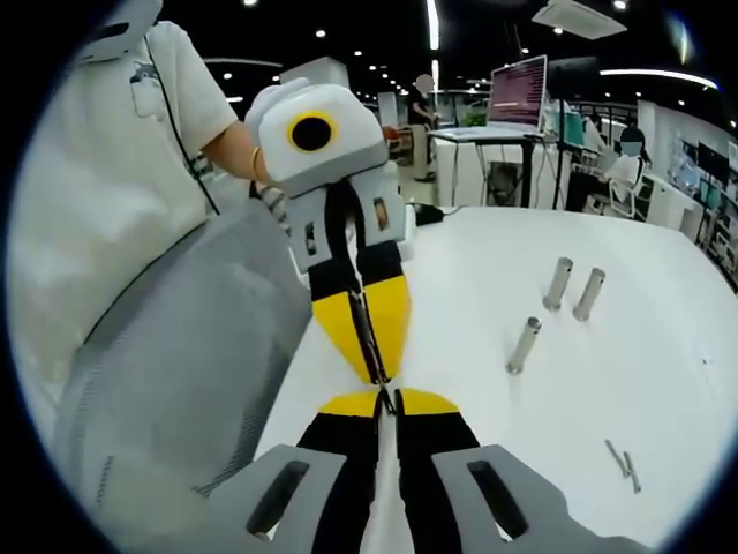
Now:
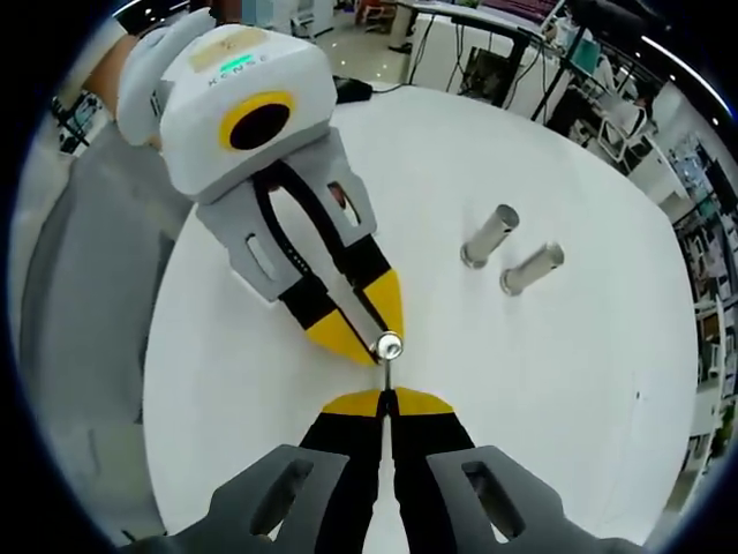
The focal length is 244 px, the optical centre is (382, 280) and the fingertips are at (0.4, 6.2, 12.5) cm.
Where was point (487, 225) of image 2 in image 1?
[554, 278]
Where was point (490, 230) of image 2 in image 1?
[557, 279]
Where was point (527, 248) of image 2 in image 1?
[583, 283]
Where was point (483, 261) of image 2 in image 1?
[559, 304]
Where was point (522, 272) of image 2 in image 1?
[585, 297]
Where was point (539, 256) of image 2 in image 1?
[590, 281]
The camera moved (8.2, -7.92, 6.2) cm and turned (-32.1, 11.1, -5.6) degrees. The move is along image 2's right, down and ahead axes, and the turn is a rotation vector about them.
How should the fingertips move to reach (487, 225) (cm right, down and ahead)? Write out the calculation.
Same point in image 1: (554, 278)
Lens distortion: too large to triangulate
Estimated depth ≈ 16.2 cm
Right of the camera ≈ 7.6 cm
Down from the camera ≈ -4.0 cm
From the fingertips = (right, down, depth) − fingertips = (7.6, -4.0, 16.2) − (0.4, 6.2, 12.5) = (7.2, -10.2, 3.7) cm
Between the fingers? no
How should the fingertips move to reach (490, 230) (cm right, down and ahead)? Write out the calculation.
Same point in image 1: (557, 279)
Lens distortion: too large to triangulate
Estimated depth ≈ 15.8 cm
Right of the camera ≈ 7.7 cm
Down from the camera ≈ -3.6 cm
From the fingertips = (right, down, depth) − fingertips = (7.7, -3.6, 15.8) − (0.4, 6.2, 12.5) = (7.3, -9.8, 3.3) cm
Between the fingers? no
